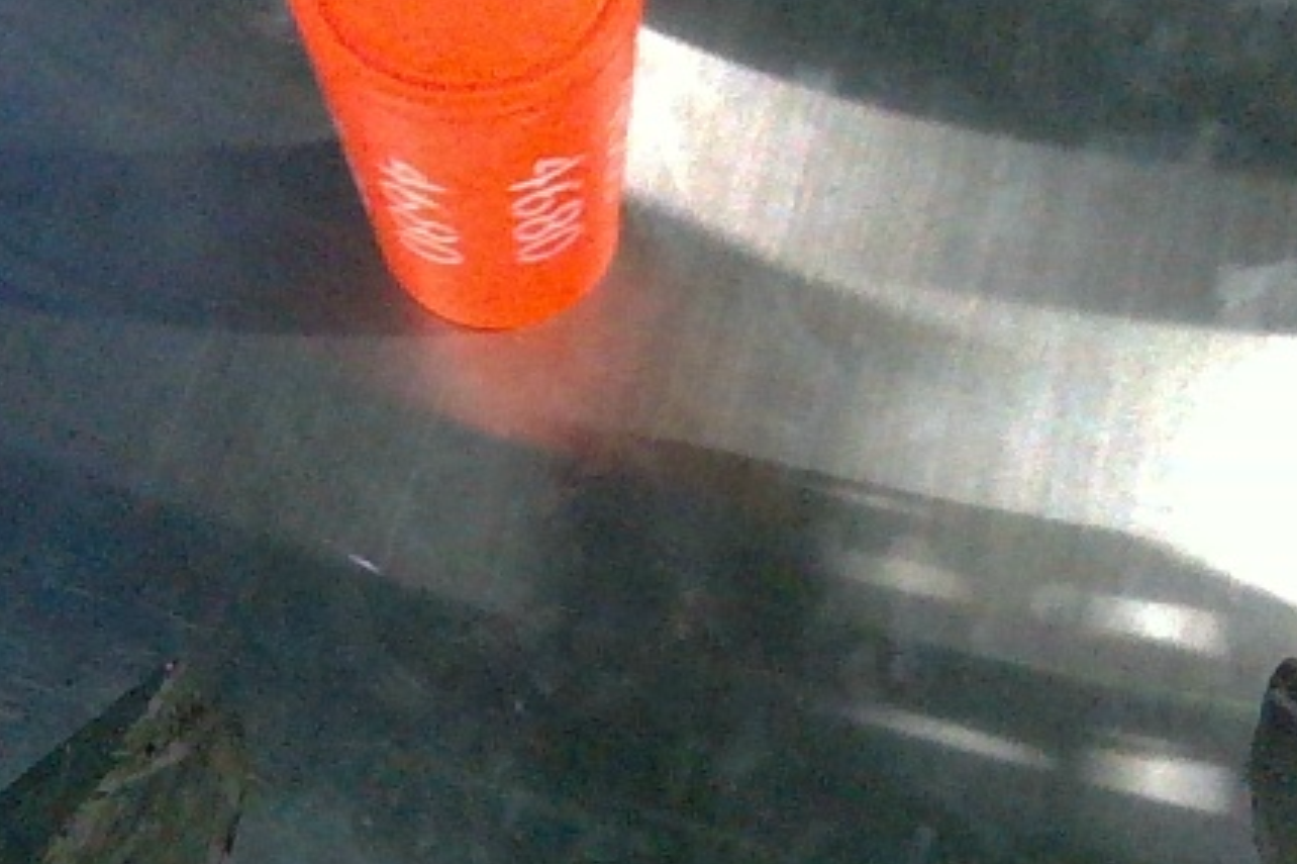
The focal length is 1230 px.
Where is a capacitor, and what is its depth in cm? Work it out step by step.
Position in the image: (465, 59)
Opposite edges: (333, 120), (645, 1)
Size in the image = √((645 - 333)² + (120 - 1)²) = 334 px
Actual size ≈ 4.8 cm
Distance = focal length · actual size / size in the image = 1230 · 4.8 / 334 = 17.7 cm
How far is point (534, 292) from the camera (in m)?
0.227
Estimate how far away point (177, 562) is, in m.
0.223
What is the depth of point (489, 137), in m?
0.169
